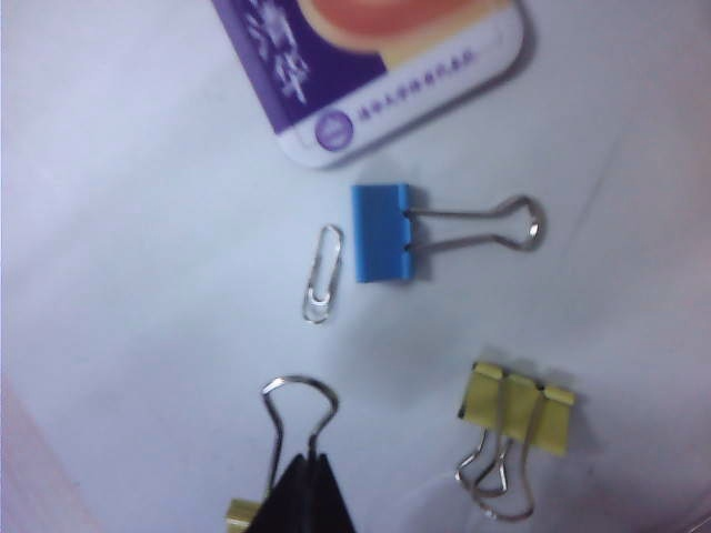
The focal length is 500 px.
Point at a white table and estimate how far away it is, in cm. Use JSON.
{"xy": [134, 333], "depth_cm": 15.8}
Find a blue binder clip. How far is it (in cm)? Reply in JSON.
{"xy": [384, 232], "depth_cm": 13.2}
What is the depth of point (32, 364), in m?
0.166
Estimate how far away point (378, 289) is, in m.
0.141
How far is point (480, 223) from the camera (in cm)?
13.3
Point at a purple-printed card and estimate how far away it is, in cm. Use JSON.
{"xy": [378, 66], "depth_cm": 13.2}
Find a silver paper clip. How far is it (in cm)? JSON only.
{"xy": [321, 274], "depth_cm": 14.4}
